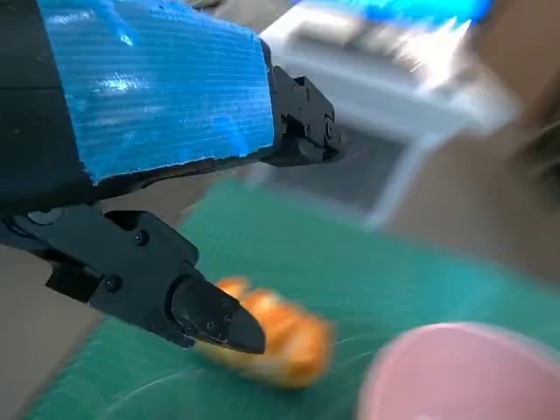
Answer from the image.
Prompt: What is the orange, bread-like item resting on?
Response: It is resting on a green surface.

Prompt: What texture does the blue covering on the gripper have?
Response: It has fine parallel ridges, with some wrinkles.

Prompt: Looking at this photo, what's the depth of the spot at (121, 360)?
Response: ~25.3 cm

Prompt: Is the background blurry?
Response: Yes, it's blurry.

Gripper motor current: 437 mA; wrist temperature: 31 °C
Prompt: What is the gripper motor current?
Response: The gripper motor current is 437 mA.

